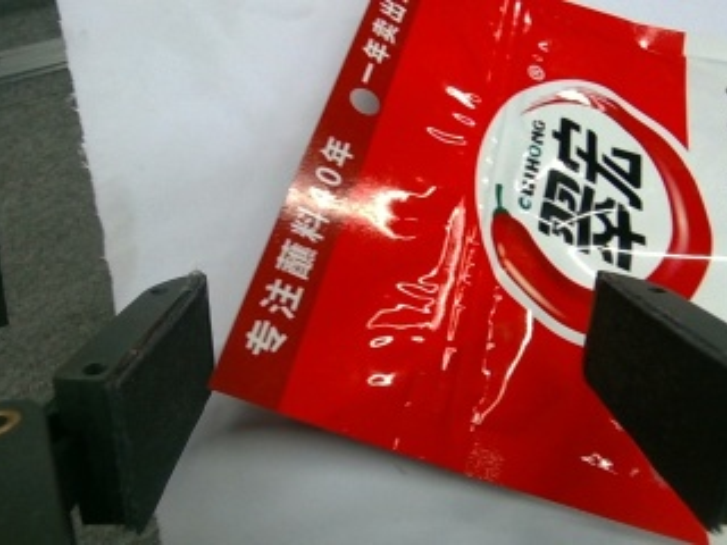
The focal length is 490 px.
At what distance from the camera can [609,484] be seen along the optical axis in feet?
0.343

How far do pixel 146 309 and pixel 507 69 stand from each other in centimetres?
13.3

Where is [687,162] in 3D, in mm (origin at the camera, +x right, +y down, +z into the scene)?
(94, -32, 146)

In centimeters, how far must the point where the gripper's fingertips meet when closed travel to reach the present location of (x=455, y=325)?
1.7

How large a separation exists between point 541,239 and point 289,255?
66mm

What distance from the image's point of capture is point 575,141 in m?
0.146

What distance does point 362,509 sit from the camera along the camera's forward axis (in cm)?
10.2

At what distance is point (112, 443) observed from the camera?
61 mm

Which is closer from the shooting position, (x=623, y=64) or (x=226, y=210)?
(x=226, y=210)

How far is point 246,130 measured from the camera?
14.9cm

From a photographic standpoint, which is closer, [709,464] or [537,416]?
[709,464]

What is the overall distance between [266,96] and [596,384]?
12.4cm

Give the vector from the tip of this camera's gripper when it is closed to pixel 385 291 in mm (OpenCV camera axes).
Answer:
(0, -3, 5)

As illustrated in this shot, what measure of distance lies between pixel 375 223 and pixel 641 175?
0.080 m

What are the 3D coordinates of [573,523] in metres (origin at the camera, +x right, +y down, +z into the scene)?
(0.043, 0.052, 0.103)

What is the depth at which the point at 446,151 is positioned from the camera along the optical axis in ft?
0.462

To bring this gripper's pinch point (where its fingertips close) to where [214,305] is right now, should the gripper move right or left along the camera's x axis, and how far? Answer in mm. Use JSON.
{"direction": "left", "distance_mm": 43}

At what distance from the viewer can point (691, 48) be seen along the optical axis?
0.169 m

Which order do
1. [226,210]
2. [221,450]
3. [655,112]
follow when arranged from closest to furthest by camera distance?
[221,450], [226,210], [655,112]

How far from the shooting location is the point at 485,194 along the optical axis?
135 mm

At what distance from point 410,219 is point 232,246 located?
47 mm

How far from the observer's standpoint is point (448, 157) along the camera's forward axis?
0.459ft

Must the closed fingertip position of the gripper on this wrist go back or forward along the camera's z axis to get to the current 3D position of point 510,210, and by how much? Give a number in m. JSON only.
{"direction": "forward", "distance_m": 0.020}

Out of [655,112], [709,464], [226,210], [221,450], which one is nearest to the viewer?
[709,464]

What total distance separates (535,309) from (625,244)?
1.32 inches

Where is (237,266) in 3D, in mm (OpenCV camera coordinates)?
(-33, -1, 127)

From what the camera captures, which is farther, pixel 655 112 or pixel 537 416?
pixel 655 112
